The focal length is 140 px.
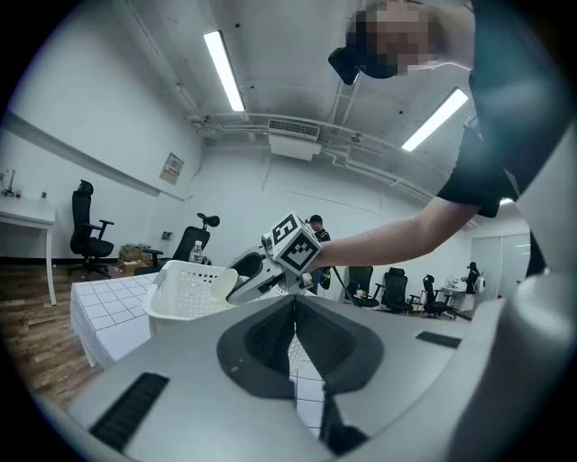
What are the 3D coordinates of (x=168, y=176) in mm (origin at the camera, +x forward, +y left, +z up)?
(2080, 2461, 1089)

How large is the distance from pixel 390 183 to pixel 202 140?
4.439m

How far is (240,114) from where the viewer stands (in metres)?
1.863

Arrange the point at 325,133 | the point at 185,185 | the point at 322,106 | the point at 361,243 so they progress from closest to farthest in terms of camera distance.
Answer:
1. the point at 361,243
2. the point at 322,106
3. the point at 325,133
4. the point at 185,185

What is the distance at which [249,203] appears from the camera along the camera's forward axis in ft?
8.874

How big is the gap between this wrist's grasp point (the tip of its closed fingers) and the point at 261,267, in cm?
14.9

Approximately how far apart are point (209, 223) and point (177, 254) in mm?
549

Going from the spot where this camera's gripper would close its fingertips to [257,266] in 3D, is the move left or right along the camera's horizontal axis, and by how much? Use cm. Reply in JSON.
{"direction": "left", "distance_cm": 8.2}

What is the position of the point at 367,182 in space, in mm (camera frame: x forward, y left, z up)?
(2753, -1735, 1082)

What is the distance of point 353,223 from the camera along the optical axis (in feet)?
8.694

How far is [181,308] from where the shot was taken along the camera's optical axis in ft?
0.974

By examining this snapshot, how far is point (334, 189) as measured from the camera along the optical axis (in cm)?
273.7

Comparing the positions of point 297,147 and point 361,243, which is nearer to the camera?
point 361,243

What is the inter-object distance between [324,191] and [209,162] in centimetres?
280.2

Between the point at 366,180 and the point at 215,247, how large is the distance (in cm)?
358.9

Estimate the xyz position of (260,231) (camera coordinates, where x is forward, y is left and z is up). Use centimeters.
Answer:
(263.7, 60.0, -1.9)

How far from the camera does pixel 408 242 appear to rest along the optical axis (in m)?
0.200

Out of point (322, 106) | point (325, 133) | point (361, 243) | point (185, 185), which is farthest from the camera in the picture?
point (185, 185)

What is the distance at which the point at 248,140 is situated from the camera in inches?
110.09

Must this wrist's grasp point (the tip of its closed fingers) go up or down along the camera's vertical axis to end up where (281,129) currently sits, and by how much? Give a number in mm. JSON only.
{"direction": "up", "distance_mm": 1798}

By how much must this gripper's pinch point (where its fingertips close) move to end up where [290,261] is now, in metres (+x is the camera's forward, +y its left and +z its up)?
(0.110, 0.008, 0.003)

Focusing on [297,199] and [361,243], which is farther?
[297,199]

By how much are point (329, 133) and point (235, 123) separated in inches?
76.15

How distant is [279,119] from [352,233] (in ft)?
8.468

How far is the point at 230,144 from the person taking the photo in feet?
9.276

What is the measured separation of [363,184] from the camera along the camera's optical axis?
2.748 m

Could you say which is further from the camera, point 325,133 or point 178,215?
point 178,215
